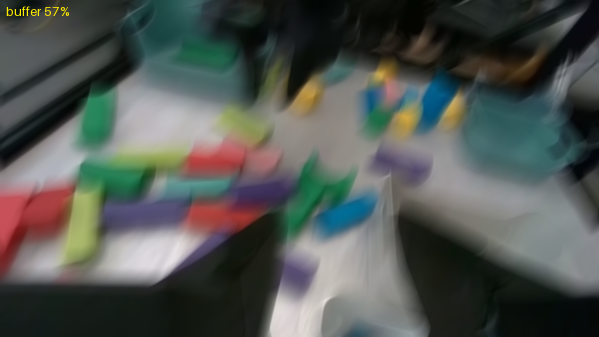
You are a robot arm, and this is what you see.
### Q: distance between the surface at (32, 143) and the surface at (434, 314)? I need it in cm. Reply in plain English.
Straight-line distance, the surface at (32, 143) to the surface at (434, 314): 43.3 cm.

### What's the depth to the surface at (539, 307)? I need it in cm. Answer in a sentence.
The photo places the surface at (539, 307) at a depth of 4.6 cm.

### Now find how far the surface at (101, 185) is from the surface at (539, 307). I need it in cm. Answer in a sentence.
The Euclidean distance from the surface at (539, 307) to the surface at (101, 185) measures 34.6 cm.

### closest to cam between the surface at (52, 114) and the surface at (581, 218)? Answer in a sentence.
Measured from the camera, the closer of the surface at (52, 114) and the surface at (581, 218) is the surface at (52, 114).

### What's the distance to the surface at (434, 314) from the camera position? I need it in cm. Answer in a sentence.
In camera coordinates, the surface at (434, 314) has a depth of 7.7 cm.

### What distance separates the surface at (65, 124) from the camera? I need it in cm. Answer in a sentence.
The surface at (65, 124) has a depth from the camera of 36.9 cm.

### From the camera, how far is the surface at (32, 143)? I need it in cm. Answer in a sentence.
Along the camera's viewing axis, the surface at (32, 143) is 33.8 cm out.

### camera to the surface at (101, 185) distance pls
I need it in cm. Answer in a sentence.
The depth at the surface at (101, 185) is 29.9 cm.

